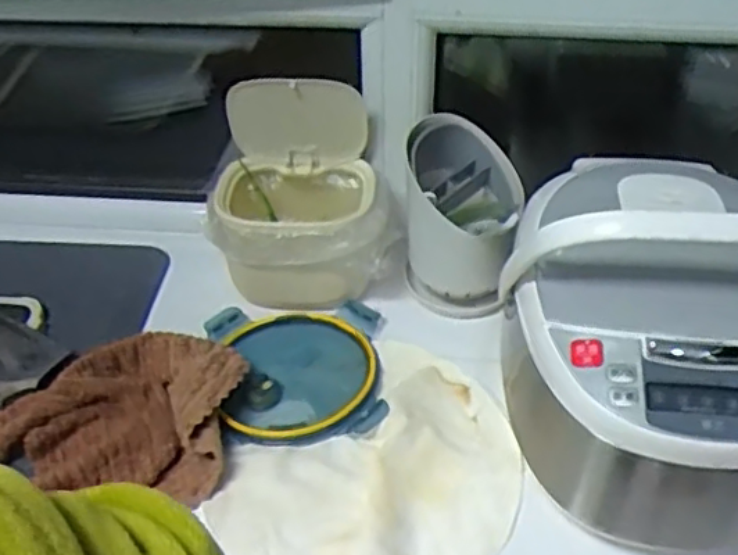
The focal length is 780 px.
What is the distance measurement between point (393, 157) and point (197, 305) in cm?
27.3

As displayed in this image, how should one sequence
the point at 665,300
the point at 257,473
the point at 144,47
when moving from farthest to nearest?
the point at 144,47 > the point at 257,473 > the point at 665,300

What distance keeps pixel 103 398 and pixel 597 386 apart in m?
0.405

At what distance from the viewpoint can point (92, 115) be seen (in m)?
1.053

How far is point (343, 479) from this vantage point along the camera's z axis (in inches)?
25.75

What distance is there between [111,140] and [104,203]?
14.4 centimetres

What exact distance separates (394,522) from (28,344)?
44.1cm

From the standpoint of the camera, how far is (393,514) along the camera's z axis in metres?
0.627

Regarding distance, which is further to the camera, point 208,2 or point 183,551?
point 208,2

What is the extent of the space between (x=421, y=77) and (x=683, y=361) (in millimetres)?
389

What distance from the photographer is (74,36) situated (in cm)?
118.8

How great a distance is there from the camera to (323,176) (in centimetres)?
82.4

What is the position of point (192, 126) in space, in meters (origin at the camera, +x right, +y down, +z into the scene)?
(-0.230, -0.196, 1.018)

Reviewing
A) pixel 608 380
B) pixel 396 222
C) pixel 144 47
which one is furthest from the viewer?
pixel 144 47

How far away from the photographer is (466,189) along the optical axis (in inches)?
31.01

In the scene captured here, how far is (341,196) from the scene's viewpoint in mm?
833

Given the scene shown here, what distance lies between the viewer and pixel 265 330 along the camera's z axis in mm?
781

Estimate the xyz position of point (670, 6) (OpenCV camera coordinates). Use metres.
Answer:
(0.263, -0.236, 0.682)

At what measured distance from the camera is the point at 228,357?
68.8 centimetres

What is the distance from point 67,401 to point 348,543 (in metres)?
0.262

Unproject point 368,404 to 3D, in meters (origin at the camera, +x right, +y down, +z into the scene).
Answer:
(-0.001, 0.112, 0.690)

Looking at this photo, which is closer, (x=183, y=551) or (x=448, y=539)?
(x=183, y=551)

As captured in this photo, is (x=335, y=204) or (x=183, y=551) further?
(x=335, y=204)
